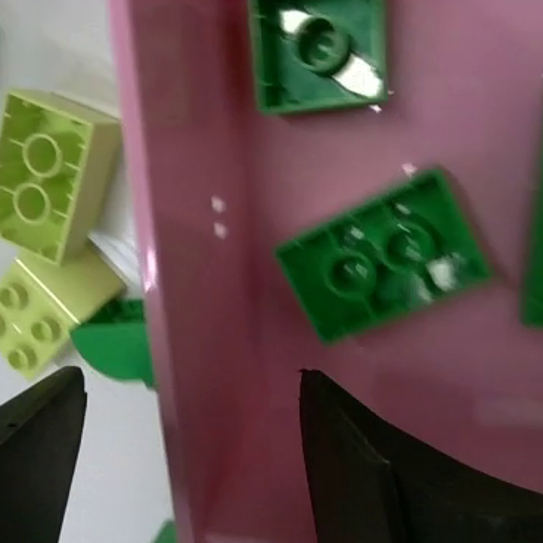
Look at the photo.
1. how much do we shift the wrist sideways to center the fingers on the pink bin at (214, 105)
Use meters.
0.006 m to the right.
2. In the approach direction, what's the distance between the fingertips and the pink bin at (214, 105) in meters?
0.050 m.
